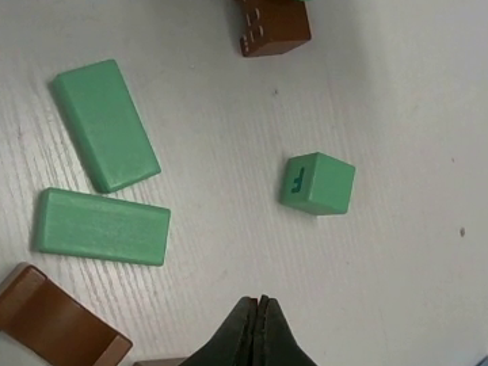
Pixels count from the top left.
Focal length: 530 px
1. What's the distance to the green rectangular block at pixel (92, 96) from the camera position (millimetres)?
Approximately 250mm.
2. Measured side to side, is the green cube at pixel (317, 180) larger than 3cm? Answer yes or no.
yes
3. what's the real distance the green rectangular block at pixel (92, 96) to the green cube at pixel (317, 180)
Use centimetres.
12.5cm
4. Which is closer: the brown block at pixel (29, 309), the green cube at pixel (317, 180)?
Should be the brown block.
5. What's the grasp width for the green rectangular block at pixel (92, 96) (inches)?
Best guess: 1.3in.
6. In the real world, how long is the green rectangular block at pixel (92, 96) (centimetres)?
Somewhere around 5.8cm.
